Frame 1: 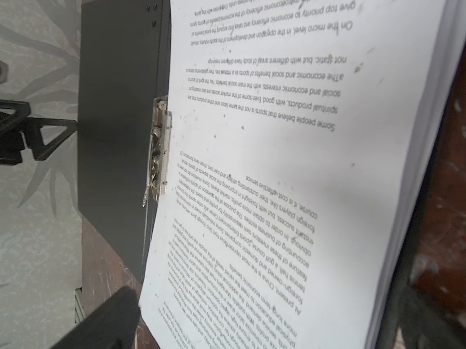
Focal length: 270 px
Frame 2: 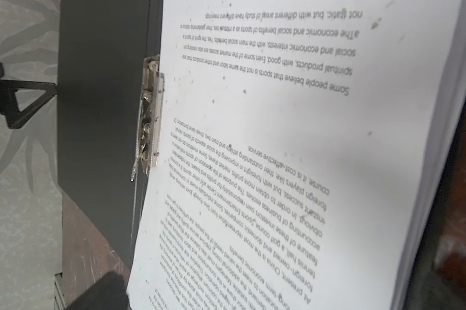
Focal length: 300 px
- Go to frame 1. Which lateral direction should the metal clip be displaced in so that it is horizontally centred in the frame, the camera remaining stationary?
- right
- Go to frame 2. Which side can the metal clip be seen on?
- left
